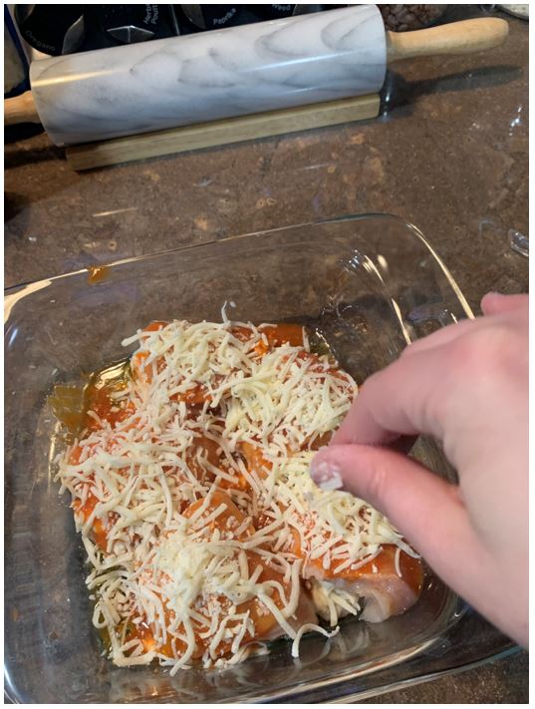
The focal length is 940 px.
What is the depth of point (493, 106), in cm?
75.1
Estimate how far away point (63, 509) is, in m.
0.55
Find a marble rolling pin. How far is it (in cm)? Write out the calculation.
Position in the image: (231, 73)
Endpoints: (4, 109), (506, 29)
Size in pixels = √((506 − 4)² + (109 − 29)²) = 508 px
Real size ≈ 36.0 cm
Depth = focal length × real size ÷ size in pixels = 940 × 36.0 ÷ 508 = 66.6 cm
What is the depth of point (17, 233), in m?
0.69
